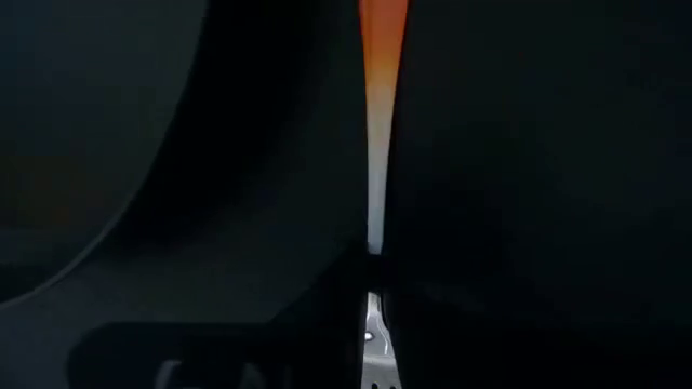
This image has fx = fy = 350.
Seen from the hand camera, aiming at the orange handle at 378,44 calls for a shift up.
